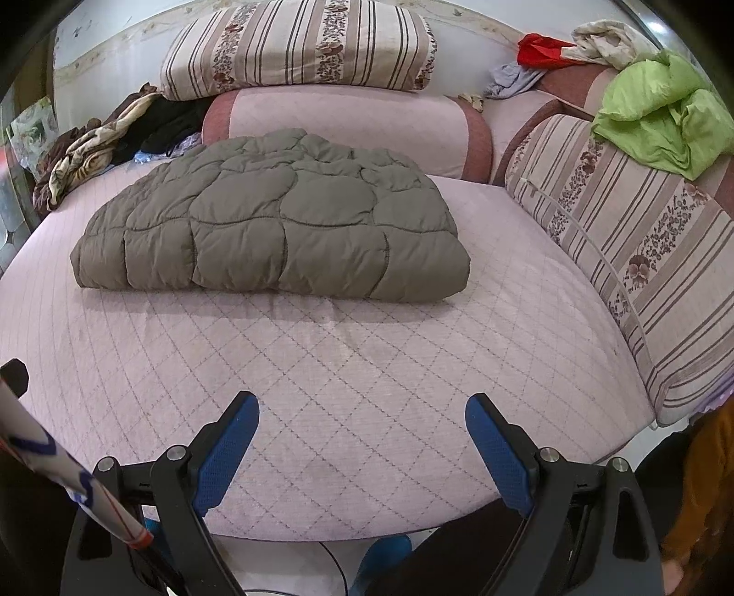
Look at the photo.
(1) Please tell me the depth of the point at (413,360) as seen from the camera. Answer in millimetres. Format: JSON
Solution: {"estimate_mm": 266}
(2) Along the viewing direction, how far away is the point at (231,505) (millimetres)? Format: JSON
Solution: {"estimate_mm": 159}
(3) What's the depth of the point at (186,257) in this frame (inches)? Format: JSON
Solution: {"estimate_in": 9.1}
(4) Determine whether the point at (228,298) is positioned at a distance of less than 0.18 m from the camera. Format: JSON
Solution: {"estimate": false}
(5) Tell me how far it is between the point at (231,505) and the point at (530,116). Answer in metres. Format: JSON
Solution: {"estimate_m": 0.944}
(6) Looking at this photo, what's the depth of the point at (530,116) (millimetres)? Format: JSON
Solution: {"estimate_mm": 513}
